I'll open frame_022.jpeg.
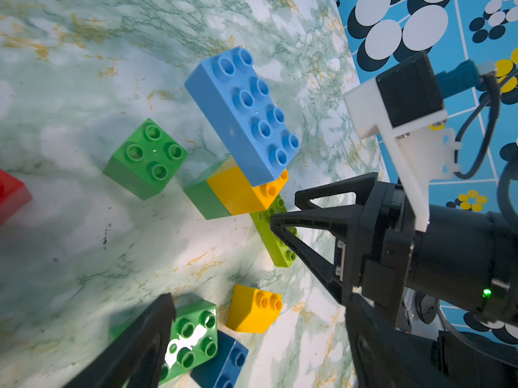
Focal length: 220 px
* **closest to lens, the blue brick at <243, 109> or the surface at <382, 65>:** the blue brick at <243, 109>
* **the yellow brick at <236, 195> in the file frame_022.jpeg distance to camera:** 14.1 cm
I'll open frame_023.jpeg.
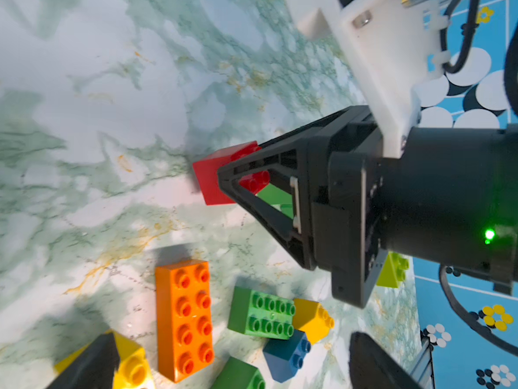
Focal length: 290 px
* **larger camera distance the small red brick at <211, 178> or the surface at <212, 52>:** the surface at <212, 52>
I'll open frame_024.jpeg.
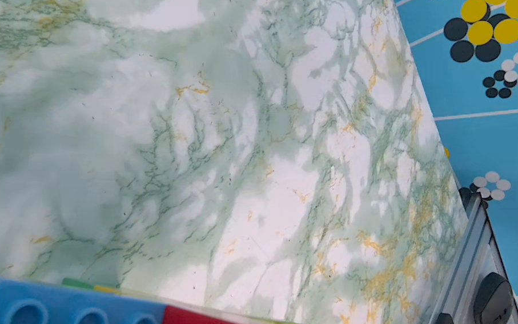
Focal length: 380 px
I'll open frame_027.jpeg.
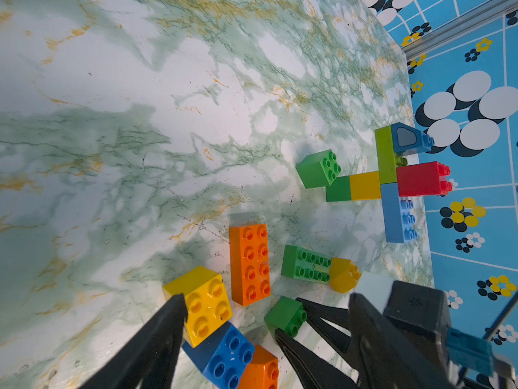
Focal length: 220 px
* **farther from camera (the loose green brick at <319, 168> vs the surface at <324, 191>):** the surface at <324, 191>
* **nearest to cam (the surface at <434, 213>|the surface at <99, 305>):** the surface at <99, 305>
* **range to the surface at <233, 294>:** 20.7 cm
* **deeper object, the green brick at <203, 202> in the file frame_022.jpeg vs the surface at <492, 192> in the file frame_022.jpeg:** the surface at <492, 192> in the file frame_022.jpeg
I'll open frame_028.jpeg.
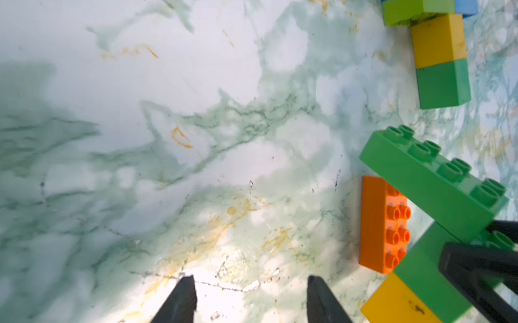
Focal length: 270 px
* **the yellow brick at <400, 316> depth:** 15.7 cm
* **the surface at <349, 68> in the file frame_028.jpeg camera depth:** 20.0 cm
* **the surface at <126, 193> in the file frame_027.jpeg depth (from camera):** 16.1 cm
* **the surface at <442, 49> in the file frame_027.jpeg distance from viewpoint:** 61.9 cm
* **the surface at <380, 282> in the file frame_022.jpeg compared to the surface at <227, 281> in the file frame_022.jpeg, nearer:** the surface at <380, 282> in the file frame_022.jpeg
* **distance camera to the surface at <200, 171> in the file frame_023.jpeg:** 21.0 cm
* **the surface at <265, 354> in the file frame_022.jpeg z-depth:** 21.0 cm
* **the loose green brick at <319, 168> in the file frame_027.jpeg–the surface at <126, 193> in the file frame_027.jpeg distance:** 19.5 cm
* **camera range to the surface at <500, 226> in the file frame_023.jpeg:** 11.3 cm
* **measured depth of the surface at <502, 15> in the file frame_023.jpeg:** 64.7 cm
